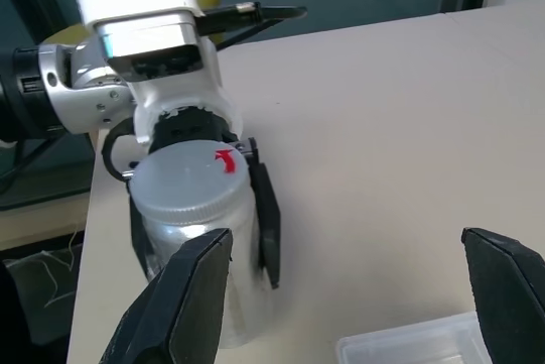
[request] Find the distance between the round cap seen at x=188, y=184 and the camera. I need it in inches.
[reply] 6.6 inches or so.
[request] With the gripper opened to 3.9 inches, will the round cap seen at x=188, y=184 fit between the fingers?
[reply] yep
